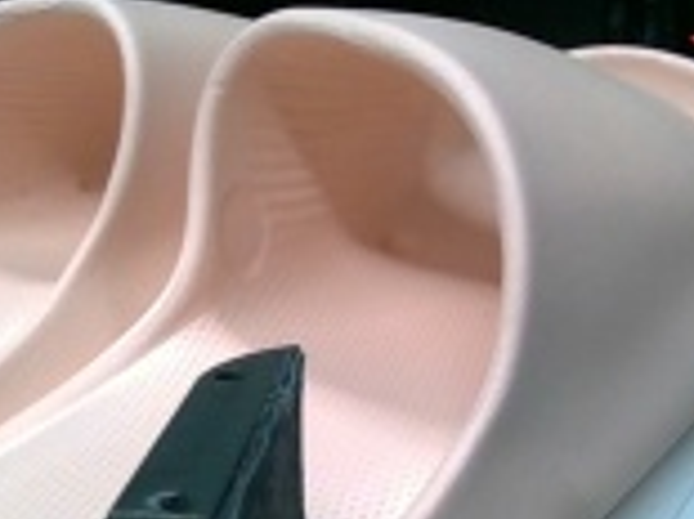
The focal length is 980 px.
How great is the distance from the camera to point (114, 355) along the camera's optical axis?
0.611ft

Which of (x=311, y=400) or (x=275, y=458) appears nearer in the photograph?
(x=275, y=458)

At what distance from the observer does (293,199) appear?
0.705ft

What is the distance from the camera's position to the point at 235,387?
91 mm

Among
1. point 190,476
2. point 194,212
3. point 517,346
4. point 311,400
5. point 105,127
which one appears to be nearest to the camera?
point 190,476

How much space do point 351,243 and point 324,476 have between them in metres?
0.086

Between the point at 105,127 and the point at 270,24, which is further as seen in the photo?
the point at 105,127

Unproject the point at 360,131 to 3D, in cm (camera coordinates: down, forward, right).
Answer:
(-2.9, 22.6, 0.3)

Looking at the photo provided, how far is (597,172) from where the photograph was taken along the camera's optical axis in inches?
6.43

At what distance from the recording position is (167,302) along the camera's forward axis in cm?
19.2

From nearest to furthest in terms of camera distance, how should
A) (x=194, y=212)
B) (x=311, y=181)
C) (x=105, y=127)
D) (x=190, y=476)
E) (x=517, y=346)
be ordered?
(x=190, y=476) → (x=517, y=346) → (x=194, y=212) → (x=311, y=181) → (x=105, y=127)

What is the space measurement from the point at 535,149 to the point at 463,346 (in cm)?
5.3

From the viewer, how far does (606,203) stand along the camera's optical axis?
16.2 centimetres

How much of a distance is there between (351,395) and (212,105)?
0.063 meters

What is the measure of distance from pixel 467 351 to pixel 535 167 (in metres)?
0.052

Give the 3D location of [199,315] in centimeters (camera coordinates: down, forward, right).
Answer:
(1.1, 19.4, -2.9)

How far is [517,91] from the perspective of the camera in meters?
0.159

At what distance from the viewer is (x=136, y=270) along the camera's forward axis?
21.8cm

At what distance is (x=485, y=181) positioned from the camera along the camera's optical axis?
0.246m

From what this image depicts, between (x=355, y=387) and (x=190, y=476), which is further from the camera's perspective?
(x=355, y=387)

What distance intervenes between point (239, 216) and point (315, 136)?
0.027 metres

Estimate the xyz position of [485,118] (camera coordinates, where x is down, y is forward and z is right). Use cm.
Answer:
(-2.1, 15.0, 2.1)

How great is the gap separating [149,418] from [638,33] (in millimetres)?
1843
